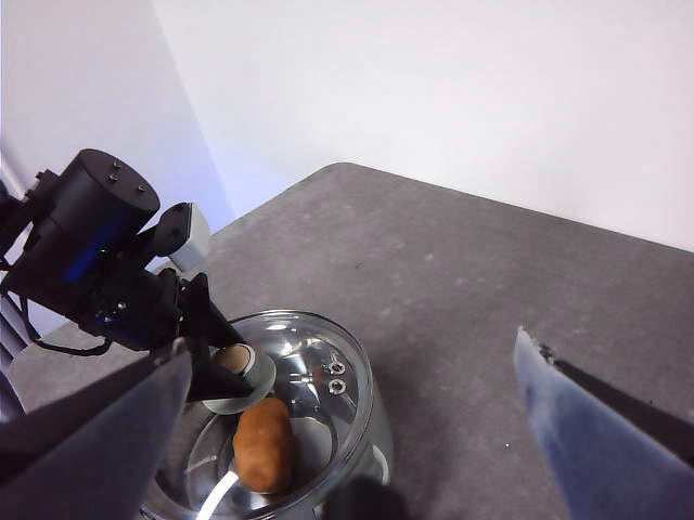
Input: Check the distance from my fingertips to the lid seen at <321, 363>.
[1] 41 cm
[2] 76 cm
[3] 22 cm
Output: [1] 41 cm
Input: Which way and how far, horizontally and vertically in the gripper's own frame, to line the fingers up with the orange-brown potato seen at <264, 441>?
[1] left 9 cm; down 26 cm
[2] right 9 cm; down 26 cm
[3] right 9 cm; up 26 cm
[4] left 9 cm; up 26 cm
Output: [1] left 9 cm; down 26 cm
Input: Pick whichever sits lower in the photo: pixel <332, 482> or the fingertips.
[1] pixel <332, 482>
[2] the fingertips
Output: [1] pixel <332, 482>
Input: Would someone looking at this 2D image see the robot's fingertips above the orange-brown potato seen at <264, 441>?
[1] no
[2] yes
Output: [2] yes
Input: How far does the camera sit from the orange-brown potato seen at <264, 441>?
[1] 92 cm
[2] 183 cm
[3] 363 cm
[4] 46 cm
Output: [4] 46 cm
